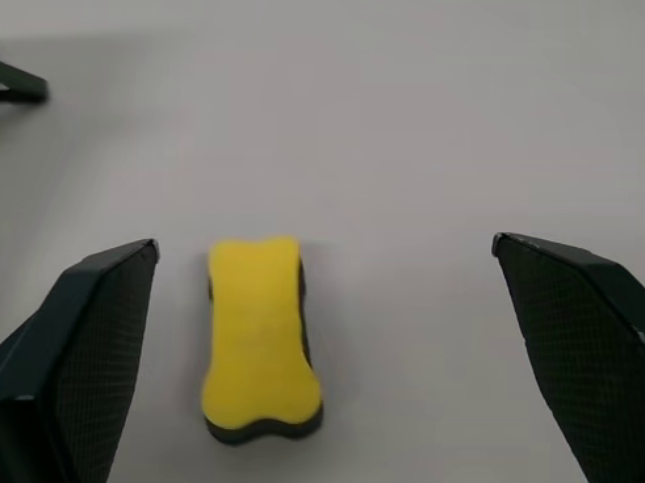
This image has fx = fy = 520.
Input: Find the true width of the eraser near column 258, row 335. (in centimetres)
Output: 3.2cm
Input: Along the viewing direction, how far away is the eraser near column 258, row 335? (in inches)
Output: 6.7in
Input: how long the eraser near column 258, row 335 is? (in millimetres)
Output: 67mm
